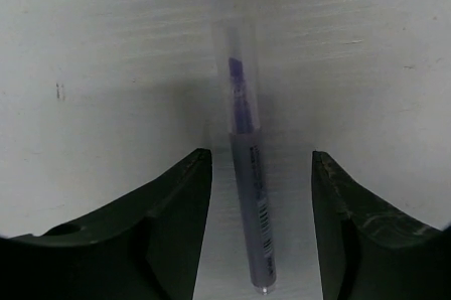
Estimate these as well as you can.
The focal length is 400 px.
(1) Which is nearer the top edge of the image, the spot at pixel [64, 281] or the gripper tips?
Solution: The gripper tips are closer to the top edge than the spot at pixel [64, 281].
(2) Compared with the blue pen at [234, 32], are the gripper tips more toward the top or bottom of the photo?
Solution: The gripper tips are closer to the bottom edge than the blue pen at [234, 32].
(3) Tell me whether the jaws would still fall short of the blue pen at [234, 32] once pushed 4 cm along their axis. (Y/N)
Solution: N.
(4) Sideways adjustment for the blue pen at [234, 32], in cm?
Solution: About 0.8 cm left.
